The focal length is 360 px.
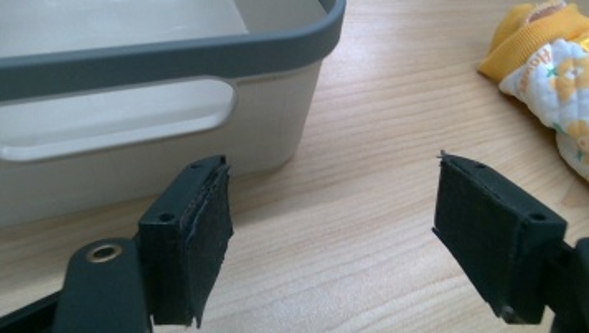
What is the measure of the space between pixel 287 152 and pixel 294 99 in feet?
0.14

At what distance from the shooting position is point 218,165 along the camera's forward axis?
0.10 m

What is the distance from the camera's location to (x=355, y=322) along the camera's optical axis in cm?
15.5

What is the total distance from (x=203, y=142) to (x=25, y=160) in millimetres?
63

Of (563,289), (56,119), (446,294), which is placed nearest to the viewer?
(563,289)

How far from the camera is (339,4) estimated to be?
0.14 metres

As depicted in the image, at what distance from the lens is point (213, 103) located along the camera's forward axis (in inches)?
8.98

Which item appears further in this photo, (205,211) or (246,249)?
(246,249)

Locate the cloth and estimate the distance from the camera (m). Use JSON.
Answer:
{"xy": [586, 99], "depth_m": 0.211}

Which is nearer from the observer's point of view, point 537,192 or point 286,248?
point 286,248

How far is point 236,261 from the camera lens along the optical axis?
166 millimetres

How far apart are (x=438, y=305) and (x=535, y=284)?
0.10m

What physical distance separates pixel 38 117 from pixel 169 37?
10.5 centimetres

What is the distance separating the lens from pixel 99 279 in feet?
0.19

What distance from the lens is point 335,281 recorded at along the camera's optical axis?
6.51 inches

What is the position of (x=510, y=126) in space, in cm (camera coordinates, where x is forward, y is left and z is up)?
(24.7, -15.1, 2.8)

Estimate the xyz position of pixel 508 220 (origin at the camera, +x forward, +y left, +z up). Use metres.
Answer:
(0.072, -0.043, -0.011)

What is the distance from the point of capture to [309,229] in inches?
7.10
